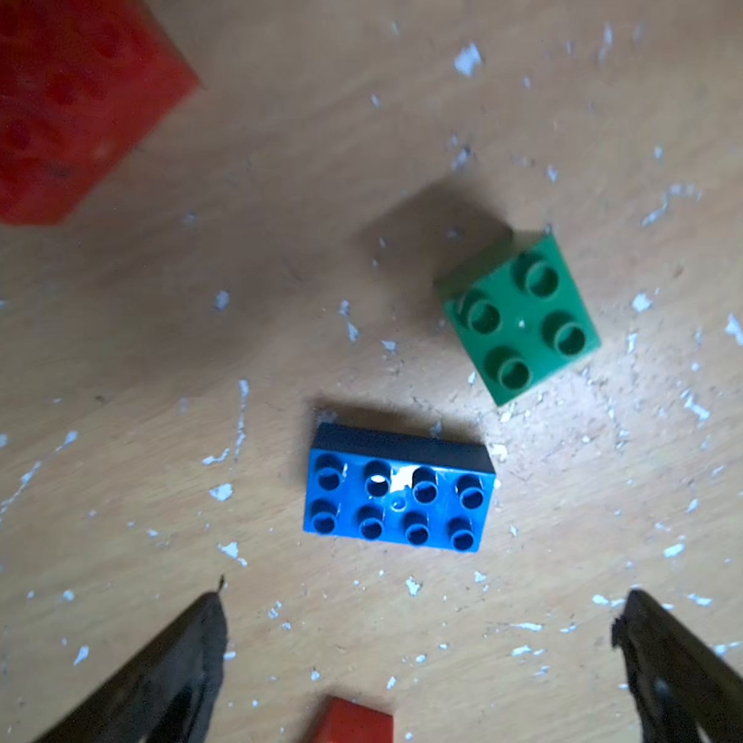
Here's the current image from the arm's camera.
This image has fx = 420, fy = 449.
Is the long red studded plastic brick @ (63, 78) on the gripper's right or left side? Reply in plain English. The long red studded plastic brick @ (63, 78) is positioned to the gripper's left.
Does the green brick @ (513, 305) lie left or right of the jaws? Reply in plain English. The green brick @ (513, 305) lies to the gripper's right.
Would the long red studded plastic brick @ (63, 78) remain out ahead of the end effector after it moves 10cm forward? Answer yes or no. No
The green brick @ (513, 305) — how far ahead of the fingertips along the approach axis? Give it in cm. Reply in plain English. The forward distance from the fingertips along the gripper's axis to the green brick @ (513, 305) is 4.0cm.
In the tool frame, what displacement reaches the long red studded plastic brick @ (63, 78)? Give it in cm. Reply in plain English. In the end effector's own frame, reaching the long red studded plastic brick @ (63, 78) takes a move of 8.7cm left, 10.3cm up and 6.1cm forward.
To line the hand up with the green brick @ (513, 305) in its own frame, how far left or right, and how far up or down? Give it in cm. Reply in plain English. To line the gripper up with the green brick @ (513, 305) in its own frame, it should move 2.5cm right and 5.5cm up.
